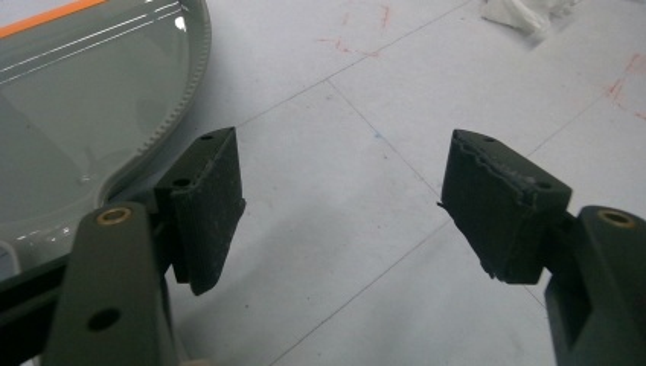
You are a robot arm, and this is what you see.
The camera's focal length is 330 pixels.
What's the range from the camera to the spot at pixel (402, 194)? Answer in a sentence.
The spot at pixel (402, 194) sits about 0.147 m away.
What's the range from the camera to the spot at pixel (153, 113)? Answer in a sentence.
The spot at pixel (153, 113) sits about 0.159 m away.
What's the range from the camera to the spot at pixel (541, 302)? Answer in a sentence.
The spot at pixel (541, 302) sits about 0.128 m away.
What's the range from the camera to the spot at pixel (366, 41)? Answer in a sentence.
The spot at pixel (366, 41) sits about 0.187 m away.
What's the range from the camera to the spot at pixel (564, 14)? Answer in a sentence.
The spot at pixel (564, 14) sits about 0.199 m away.
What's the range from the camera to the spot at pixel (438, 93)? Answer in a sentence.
The spot at pixel (438, 93) sits about 0.172 m away.
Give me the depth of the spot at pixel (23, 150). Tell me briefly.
Maybe 0.148 m.
